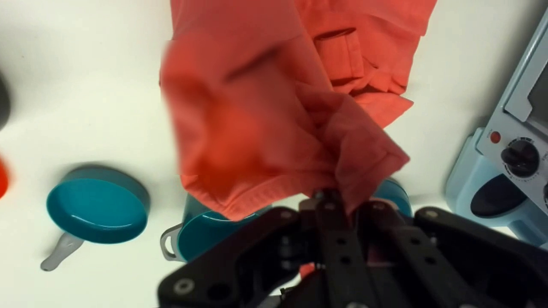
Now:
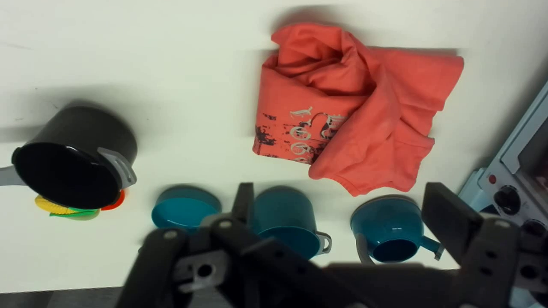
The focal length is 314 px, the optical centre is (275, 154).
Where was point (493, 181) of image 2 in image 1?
[497, 139]
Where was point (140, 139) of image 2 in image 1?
[15, 91]
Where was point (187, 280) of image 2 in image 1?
on the gripper
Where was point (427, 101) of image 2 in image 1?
[404, 19]
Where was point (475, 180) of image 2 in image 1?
[472, 145]
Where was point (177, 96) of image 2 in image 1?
[57, 15]
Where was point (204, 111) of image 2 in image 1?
[102, 43]
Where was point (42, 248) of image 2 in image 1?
out of view
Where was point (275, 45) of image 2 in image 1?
out of view
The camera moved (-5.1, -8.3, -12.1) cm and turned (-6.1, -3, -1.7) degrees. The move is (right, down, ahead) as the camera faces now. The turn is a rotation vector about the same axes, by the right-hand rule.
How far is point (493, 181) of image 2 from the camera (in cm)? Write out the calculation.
Match in image 1: (497, 139)
Lens distortion: small
With the camera's turn undone = (497, 139) rotated by (6.1, 3, 1.7) degrees = (526, 111)
Disparity in y = 111 - 181 = -70 px
Pixels from centre = 111 - 154 = -43 px
Depth = (focal length * move down - pixels from centre * move ahead) / disparity = (314 * (-8.3) - (-43) * (-12.1)) / (-70) = (-2606.2 - 520.3) / (-70) = -3126.5 / (-70) = 44.7 cm
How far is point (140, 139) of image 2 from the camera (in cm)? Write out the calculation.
Match in image 1: (15, 91)
Lens distortion: small
With the camera's turn undone = (15, 91) rotated by (6.1, 3, 1.7) degrees = (37, 51)
Disparity in x = 37 - 140 = -103 px
Pixels from centre = 37 - 275 = -238 px
Depth = (focal length * move right - pixels from centre * move ahead) / disparity = (314 * (-5.1) - (-238) * (-12.1)) / (-103) = (-1601.4 - 2879.8) / (-103) = -4481.2 / (-103) = 43.5 cm
